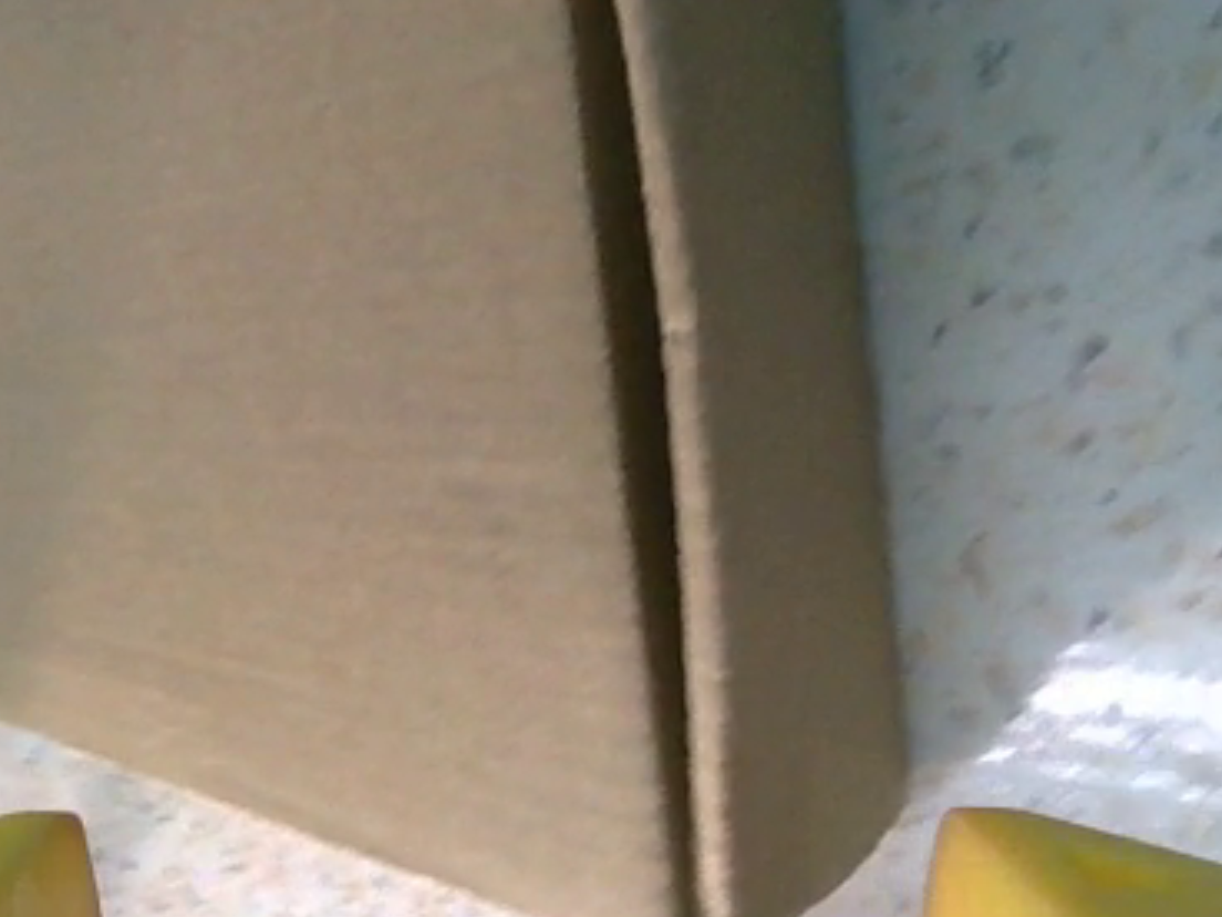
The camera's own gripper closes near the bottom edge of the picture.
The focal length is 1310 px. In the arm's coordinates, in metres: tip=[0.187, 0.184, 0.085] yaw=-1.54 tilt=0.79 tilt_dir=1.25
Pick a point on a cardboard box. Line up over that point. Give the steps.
Cardboard box: at (327, 147)
Where the gripper would land: (968, 594)
Offset right in the picture ≈ -0.056 m
Offset up in the picture ≈ 0.050 m
Picture right, in the arm's axes = (cos(yaw), sin(yaw)) = (cos(-1.54), sin(-1.54)) = (0.031, -1.000)
Picture up, in the arm's axes = (-sin(yaw), cos(yaw)) = (1.000, 0.031)
Move = offset right × picture right + offset up × picture up = -0.056 × (0.031, -1.000) + 0.050 × (1.000, 0.031) = (0.048, 0.058) m
Target = tip + move = (0.187, 0.184) + (0.048, 0.058) = (0.235, 0.242) m
Distance to move = √(0.048² + 0.058²) = 0.075 m
Already lined up (within 0.02 m)? 0.075 ≥ 0.02, so no
